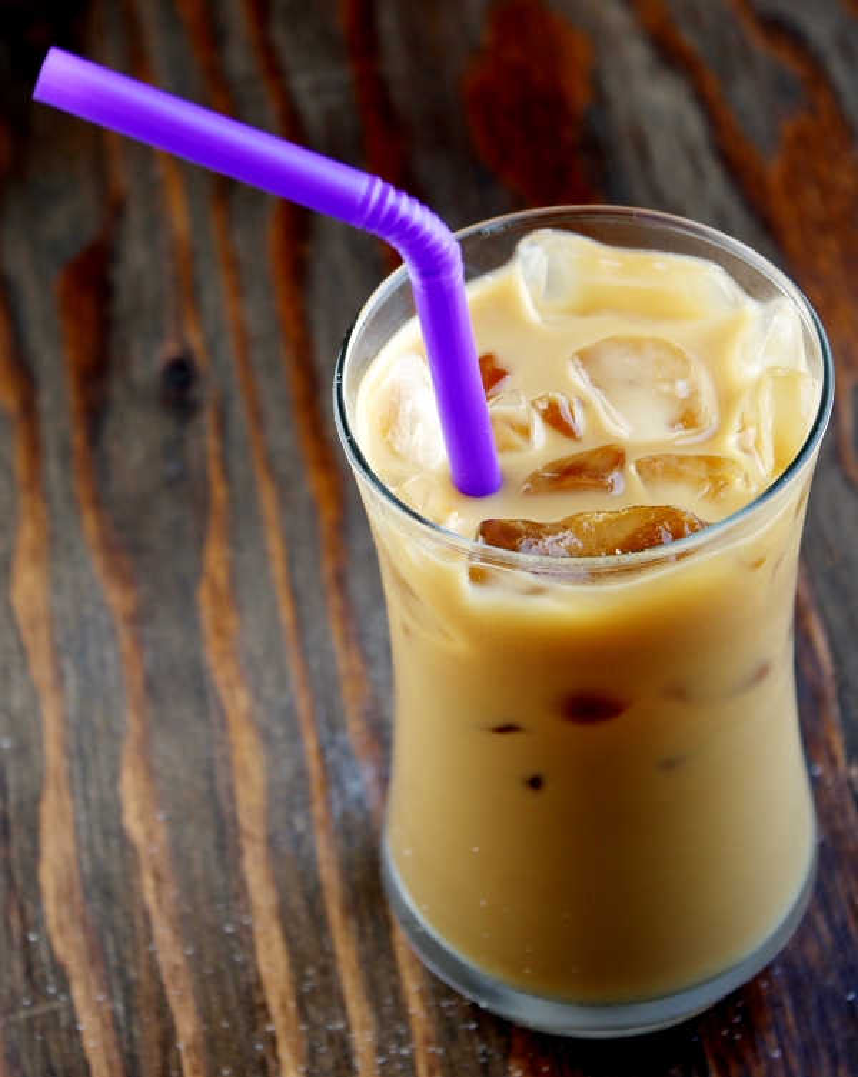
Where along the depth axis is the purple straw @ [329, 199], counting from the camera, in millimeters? About 348 mm.
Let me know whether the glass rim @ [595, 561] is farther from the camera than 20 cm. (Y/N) Y
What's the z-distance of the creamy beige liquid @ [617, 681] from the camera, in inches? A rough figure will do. Roughly 15 in.
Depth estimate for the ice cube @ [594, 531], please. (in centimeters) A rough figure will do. The ice cube @ [594, 531] sits about 37 cm away.
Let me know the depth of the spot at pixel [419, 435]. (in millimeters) Roughly 400 mm.
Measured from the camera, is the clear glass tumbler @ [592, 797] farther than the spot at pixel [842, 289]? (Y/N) N
